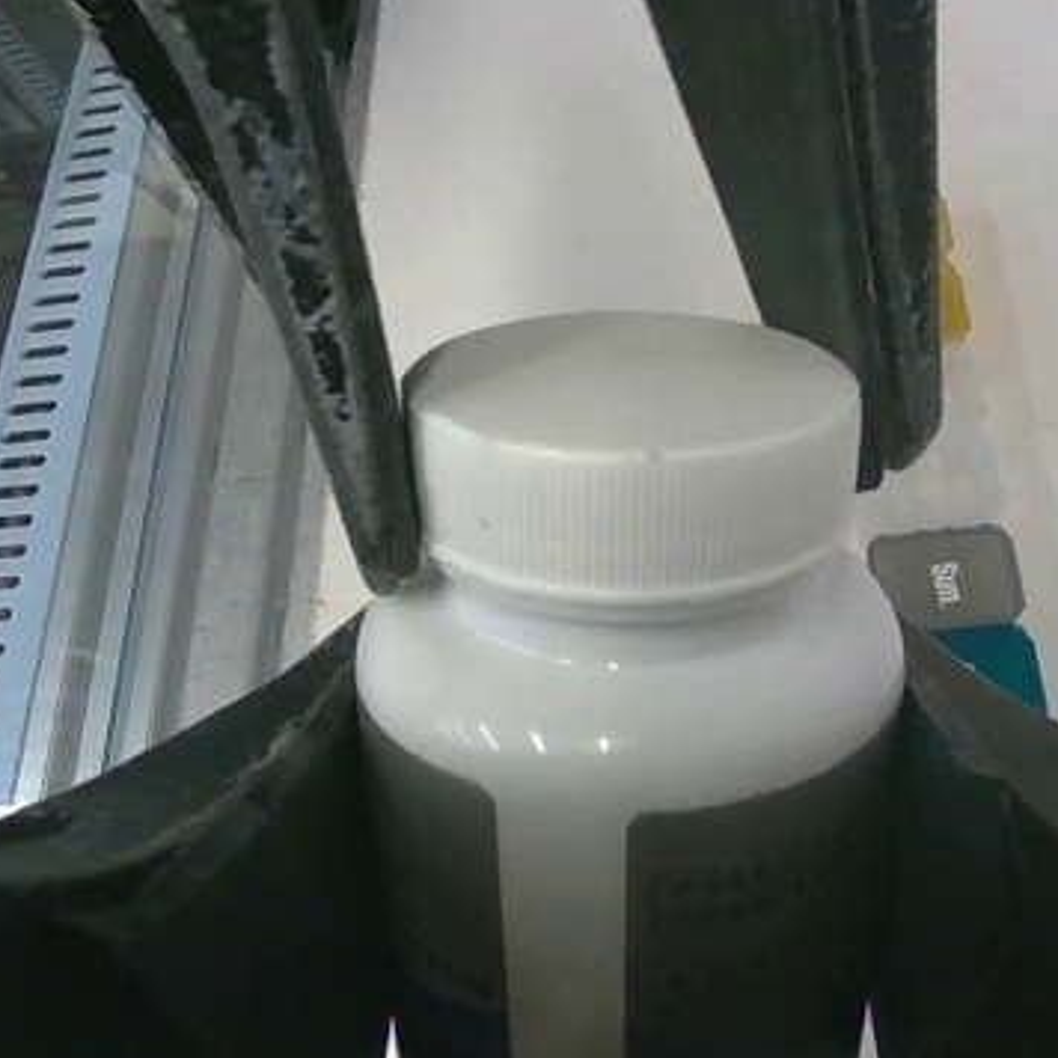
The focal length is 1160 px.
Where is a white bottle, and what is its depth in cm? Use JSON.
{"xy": [631, 693], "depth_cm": 9.1}
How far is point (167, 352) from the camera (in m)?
0.41
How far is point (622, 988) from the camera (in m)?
0.09
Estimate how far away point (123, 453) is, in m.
0.39
